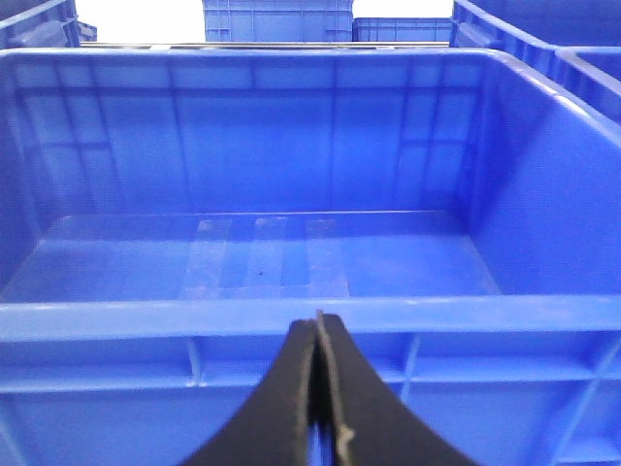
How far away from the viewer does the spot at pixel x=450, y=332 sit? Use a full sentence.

Looking through the camera, the spot at pixel x=450, y=332 is about 0.151 m away.

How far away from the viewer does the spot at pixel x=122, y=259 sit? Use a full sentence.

Looking through the camera, the spot at pixel x=122, y=259 is about 0.414 m away.

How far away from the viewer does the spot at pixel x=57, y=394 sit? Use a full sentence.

Looking through the camera, the spot at pixel x=57, y=394 is about 0.168 m away.

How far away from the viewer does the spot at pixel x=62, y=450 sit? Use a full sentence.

Looking through the camera, the spot at pixel x=62, y=450 is about 0.185 m away.

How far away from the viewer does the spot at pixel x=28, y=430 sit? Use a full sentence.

Looking through the camera, the spot at pixel x=28, y=430 is about 0.176 m away.

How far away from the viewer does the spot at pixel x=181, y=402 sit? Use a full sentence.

Looking through the camera, the spot at pixel x=181, y=402 is about 0.172 m away.

